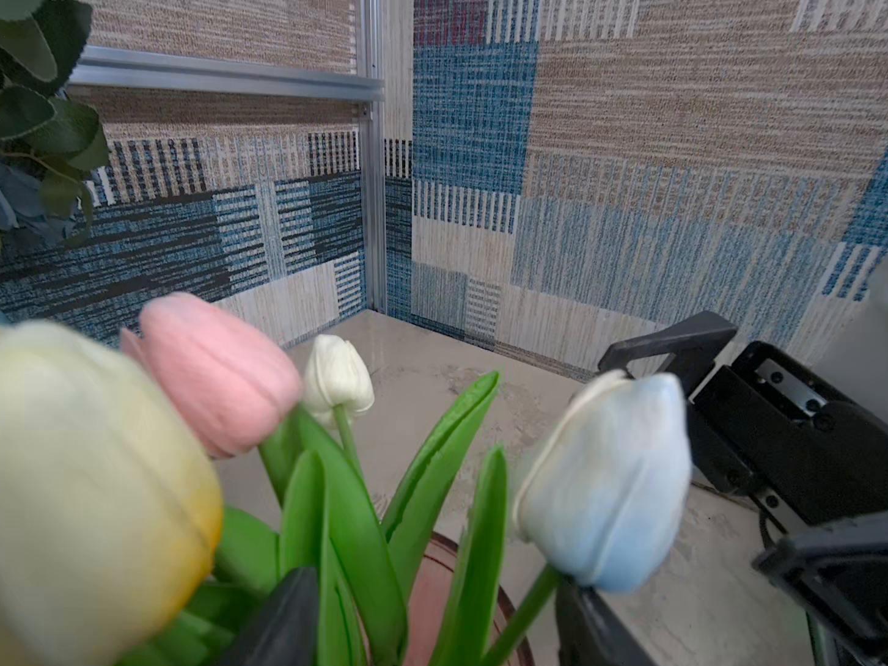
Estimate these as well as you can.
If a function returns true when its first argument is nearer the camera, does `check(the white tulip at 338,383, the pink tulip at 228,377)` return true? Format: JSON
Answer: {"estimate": "no"}
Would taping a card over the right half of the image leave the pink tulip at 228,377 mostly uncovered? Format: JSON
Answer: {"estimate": "yes"}
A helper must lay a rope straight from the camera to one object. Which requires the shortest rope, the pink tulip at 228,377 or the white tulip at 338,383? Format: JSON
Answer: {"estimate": "the pink tulip"}
